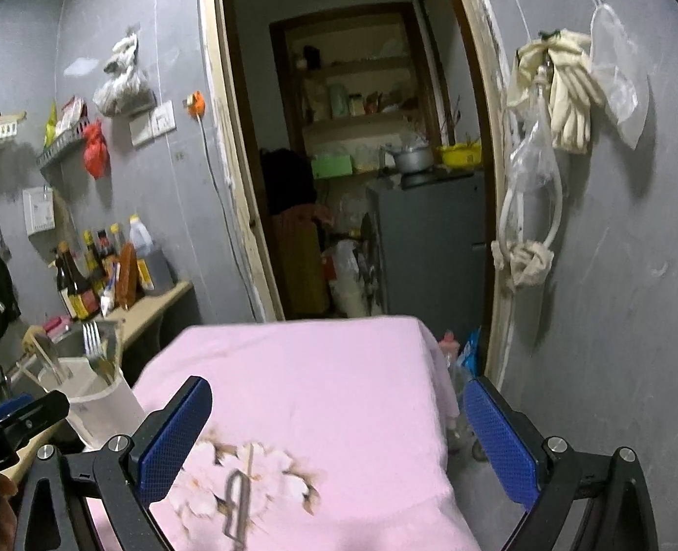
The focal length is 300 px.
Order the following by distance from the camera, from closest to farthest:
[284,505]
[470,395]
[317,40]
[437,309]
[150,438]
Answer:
1. [150,438]
2. [470,395]
3. [284,505]
4. [437,309]
5. [317,40]

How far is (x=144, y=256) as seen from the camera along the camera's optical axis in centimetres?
72.6

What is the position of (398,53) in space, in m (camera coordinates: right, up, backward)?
(0.391, 1.458, -1.543)

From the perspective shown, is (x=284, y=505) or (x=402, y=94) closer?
(x=284, y=505)

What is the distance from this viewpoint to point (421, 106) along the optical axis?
5.469 ft

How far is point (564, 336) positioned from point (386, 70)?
6.149ft

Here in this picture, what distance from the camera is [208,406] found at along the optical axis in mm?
101

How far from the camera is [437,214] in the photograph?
107.0cm

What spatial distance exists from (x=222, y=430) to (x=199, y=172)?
67.2cm

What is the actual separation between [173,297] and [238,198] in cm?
33.4

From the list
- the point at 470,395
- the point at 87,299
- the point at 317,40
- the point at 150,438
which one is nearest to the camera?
the point at 150,438

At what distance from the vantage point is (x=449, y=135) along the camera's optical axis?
1586 mm

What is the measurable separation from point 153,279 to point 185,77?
0.588 metres

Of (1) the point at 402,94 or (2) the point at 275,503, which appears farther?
(1) the point at 402,94

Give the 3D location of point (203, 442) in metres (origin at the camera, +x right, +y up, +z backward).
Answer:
(-0.163, -0.197, -0.292)

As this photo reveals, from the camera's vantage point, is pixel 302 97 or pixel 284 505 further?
pixel 302 97

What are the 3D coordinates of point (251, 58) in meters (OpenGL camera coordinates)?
(-0.584, 1.492, -1.598)

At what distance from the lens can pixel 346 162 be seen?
177.7 cm

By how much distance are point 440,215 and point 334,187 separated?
99.6 cm

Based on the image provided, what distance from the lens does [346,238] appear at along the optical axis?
188.3cm

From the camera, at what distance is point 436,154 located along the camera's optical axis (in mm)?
1261

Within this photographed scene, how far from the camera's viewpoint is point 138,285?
0.782m

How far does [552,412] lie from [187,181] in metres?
1.236
